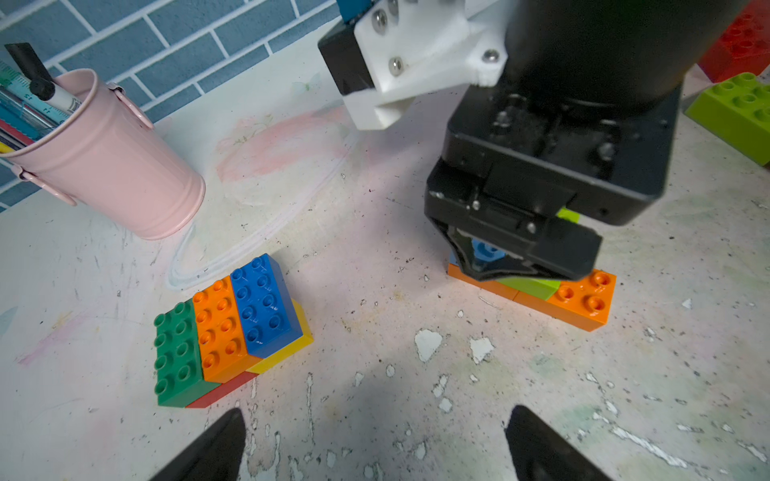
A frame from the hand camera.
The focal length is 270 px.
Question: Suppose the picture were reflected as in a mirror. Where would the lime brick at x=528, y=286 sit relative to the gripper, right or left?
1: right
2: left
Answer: 2

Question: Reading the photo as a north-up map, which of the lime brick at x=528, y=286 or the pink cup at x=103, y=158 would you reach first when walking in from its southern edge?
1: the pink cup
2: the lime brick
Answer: 2

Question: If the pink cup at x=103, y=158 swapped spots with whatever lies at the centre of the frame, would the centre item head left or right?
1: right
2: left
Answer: 2

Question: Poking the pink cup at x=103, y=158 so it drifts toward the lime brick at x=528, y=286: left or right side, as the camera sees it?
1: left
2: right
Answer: 1

